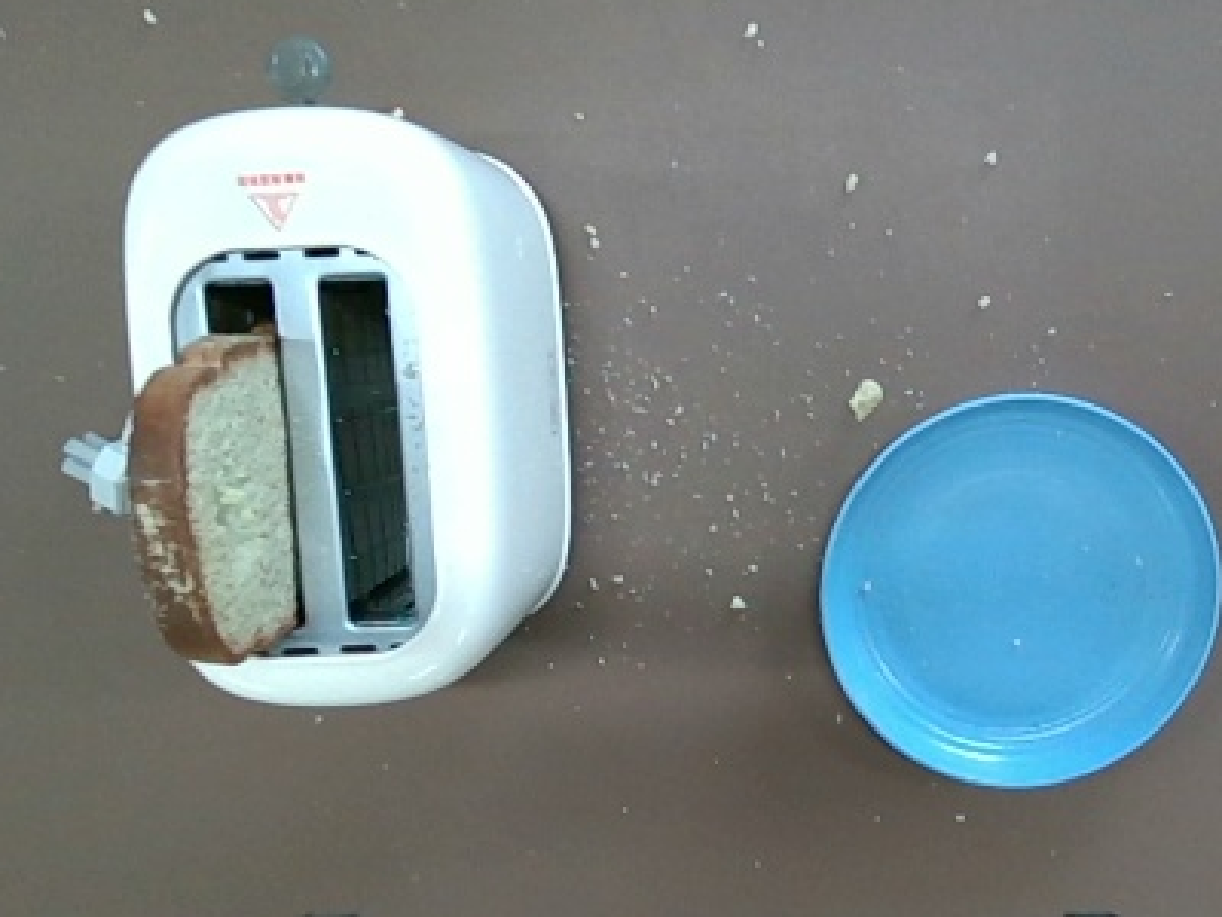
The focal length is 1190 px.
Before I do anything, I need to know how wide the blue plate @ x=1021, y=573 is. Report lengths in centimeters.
about 19.7 cm
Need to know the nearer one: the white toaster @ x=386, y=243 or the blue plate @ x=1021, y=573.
the white toaster
